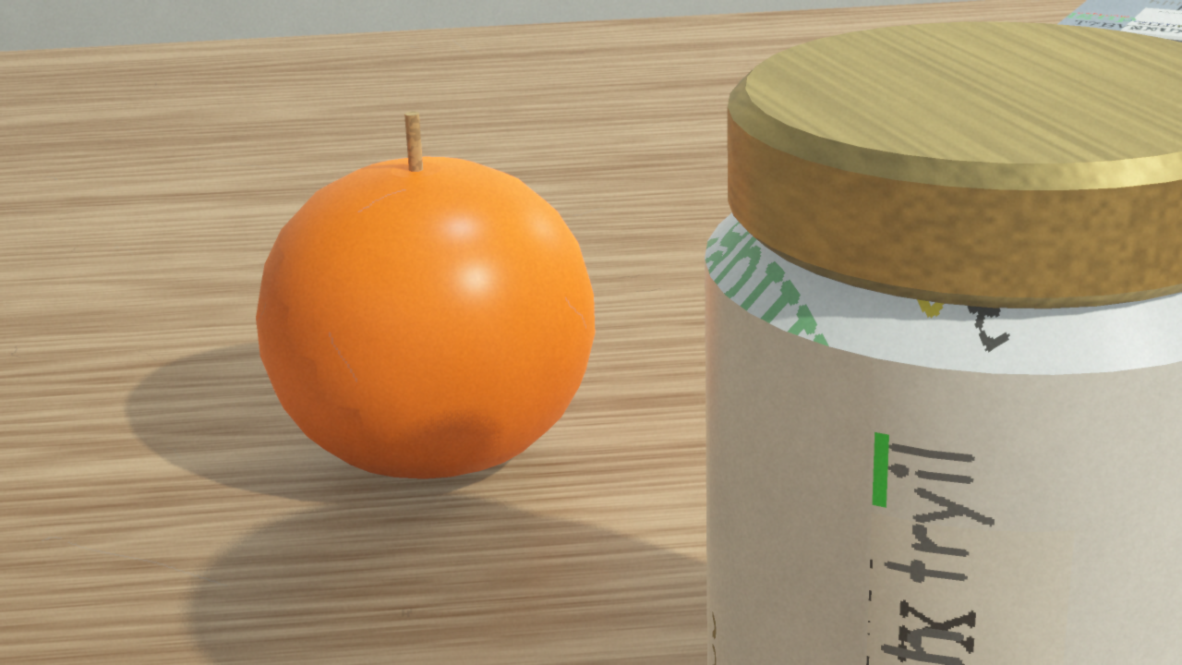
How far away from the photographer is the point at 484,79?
1.875ft

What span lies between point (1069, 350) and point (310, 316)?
0.153m

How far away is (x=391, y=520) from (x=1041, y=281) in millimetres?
162

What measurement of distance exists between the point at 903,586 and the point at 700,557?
4.30 inches

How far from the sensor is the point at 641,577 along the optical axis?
288 mm

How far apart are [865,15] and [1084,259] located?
48.1 centimetres

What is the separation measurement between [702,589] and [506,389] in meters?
0.047

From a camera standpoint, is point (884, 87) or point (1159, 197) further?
point (884, 87)

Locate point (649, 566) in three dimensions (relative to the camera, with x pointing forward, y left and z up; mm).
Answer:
(291, -10, -39)

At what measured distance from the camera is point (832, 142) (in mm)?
177

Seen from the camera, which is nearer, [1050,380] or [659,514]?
[1050,380]

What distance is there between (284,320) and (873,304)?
14.4 centimetres

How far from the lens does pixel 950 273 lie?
6.79 inches

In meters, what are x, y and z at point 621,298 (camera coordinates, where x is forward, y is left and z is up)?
(0.397, -0.007, 0.008)

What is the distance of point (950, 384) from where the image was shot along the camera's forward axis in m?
0.174

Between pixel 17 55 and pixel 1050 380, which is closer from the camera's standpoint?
pixel 1050 380

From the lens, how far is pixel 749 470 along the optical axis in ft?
0.642

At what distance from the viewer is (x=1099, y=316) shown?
174 millimetres

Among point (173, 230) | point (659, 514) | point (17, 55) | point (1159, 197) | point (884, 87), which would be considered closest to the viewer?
point (1159, 197)

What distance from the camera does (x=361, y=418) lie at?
0.970 feet

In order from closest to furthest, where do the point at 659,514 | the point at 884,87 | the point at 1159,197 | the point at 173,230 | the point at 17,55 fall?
the point at 1159,197 < the point at 884,87 < the point at 659,514 < the point at 173,230 < the point at 17,55

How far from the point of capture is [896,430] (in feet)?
0.586

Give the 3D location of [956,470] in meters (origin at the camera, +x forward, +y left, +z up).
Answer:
(0.178, -0.037, -0.014)
